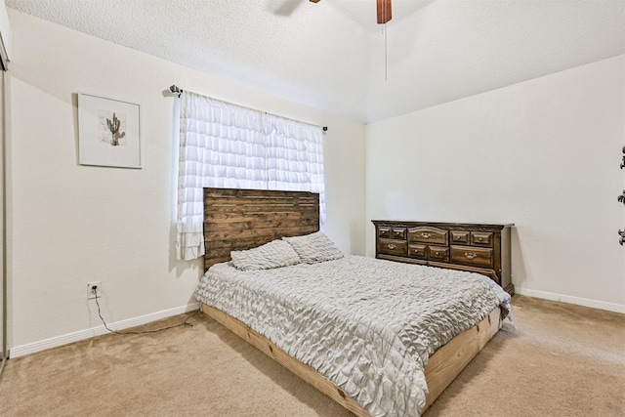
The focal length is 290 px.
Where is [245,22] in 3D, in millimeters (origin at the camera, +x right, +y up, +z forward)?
(-555, 1541, 2367)

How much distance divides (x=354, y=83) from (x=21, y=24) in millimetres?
2937

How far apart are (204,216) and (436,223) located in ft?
8.33

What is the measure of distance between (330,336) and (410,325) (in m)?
0.42

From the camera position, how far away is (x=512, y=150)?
3209 mm

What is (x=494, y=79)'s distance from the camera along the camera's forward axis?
3139 millimetres

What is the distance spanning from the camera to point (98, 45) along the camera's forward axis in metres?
2.27

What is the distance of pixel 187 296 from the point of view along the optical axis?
107 inches

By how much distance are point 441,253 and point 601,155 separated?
1.70 metres

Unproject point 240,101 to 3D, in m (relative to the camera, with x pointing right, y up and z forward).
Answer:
(-0.79, 1.18, 3.14)

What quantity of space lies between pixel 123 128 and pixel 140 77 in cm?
49

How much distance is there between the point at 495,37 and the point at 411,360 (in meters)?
2.94

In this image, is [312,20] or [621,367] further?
[312,20]

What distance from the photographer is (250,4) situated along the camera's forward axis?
222cm

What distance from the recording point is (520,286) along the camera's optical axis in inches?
125

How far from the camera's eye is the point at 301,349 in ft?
5.31

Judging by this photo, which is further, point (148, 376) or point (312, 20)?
point (312, 20)

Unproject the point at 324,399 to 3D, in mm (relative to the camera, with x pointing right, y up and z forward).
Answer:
(63, -987, 1470)

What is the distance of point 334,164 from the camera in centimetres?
414

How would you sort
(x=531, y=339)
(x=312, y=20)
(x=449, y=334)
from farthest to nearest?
1. (x=312, y=20)
2. (x=531, y=339)
3. (x=449, y=334)

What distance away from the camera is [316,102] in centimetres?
371

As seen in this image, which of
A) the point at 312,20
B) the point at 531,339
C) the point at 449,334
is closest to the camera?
the point at 449,334
